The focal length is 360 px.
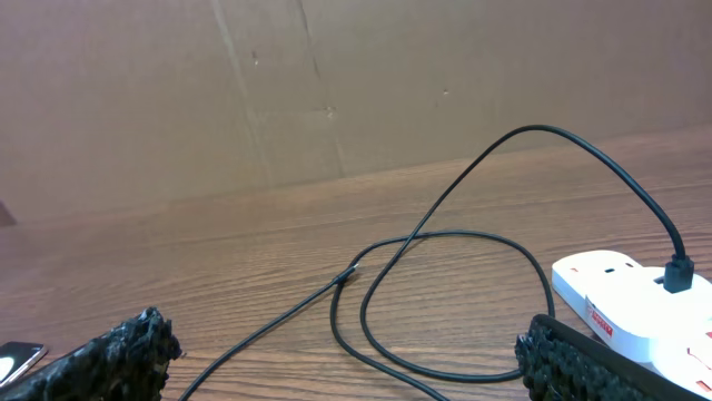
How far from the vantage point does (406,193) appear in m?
0.538

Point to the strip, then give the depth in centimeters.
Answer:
[634, 294], 22.8 centimeters

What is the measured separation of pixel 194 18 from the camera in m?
0.576

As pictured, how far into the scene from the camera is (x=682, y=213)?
36.2 cm

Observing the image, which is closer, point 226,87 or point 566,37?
point 566,37

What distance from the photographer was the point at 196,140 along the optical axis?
0.674 m

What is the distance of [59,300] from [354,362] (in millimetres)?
456

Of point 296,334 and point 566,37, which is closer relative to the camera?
point 296,334

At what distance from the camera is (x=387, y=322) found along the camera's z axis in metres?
0.327

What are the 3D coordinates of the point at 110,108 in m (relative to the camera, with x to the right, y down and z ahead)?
(-0.456, -0.170, 0.674)

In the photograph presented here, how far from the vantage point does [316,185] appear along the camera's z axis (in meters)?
0.642

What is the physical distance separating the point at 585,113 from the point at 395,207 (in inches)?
12.73

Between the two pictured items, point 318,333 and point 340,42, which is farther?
point 340,42

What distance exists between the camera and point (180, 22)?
58.2cm

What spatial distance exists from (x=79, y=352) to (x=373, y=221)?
0.427m

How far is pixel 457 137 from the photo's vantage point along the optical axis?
1.924 feet

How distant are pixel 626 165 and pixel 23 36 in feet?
3.254

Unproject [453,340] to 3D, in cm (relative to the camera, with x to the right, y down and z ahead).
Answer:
(8.2, 11.6, 29.4)
